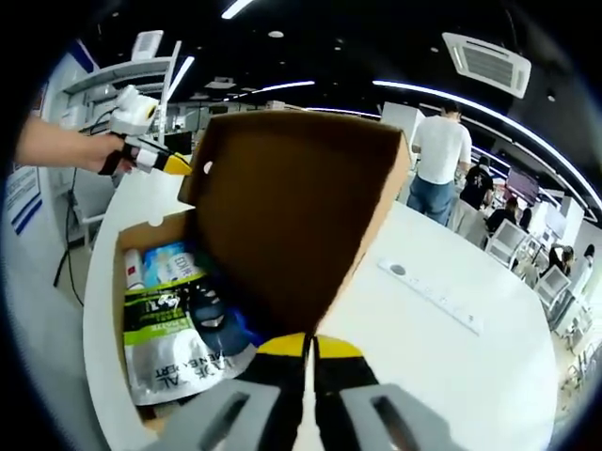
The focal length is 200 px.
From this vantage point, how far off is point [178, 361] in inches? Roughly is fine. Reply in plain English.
It's about 4 inches away.
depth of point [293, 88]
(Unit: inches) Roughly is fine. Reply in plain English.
That's 187 inches.
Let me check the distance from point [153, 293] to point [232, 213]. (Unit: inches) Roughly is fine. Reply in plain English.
I'd say 6 inches.
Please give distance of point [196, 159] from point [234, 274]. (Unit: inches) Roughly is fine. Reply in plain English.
It comes to 7 inches.
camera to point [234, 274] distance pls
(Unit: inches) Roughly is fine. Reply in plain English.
Point [234, 274] sits about 9 inches away.
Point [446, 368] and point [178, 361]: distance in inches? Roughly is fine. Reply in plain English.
The distance is about 14 inches.
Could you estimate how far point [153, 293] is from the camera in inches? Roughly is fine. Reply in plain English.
Maybe 7 inches.
